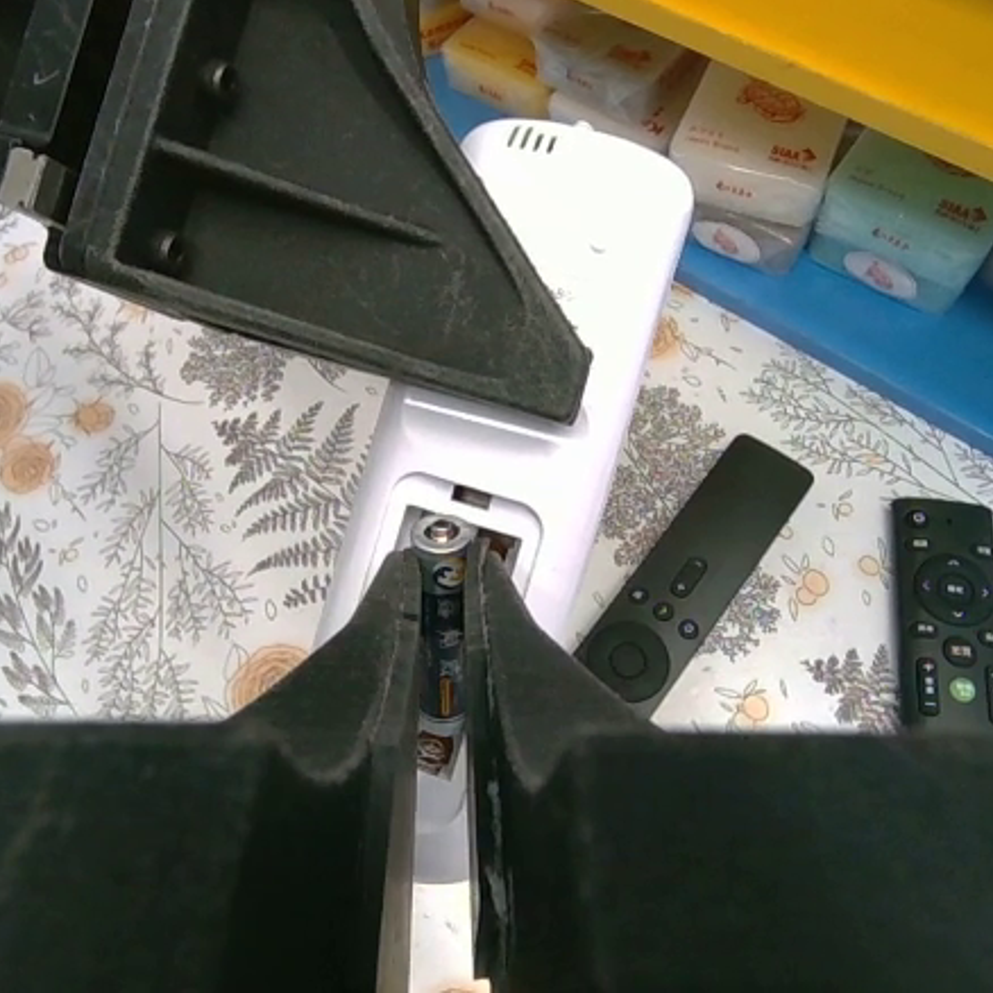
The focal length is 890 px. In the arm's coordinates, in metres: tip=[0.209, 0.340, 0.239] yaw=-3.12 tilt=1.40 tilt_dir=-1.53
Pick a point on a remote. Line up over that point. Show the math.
Remote: at (647, 635)
Spot straight below the gripper: (449, 587)
Error right in the image ≈ 0.056 m
Error up in the image ≈ 0.057 m, ignoring height (the point only appears below the landing spot because of the viewpoint)
Image right, in the arm's axes = (cos(yaw), sin(yaw)) = (cos(-3.12), sin(-3.12)) = (-1.000, -0.022)
Image up, in the arm's axes = (-sin(yaw), cos(yaw)) = (0.022, -1.000)
Move = error right × image right + error up × image up = 0.056 × (-1.000, -0.022) + 0.057 × (0.022, -1.000) = (-0.055, -0.058) m
Target = tip + move = (0.209, 0.340) + (-0.055, -0.058) = (0.154, 0.282) m
Distance to move = √((-0.055)² + (-0.058)²) = 0.080 m
Lined up before moving (within 0.02 m)? 0.080 ≥ 0.02, so no
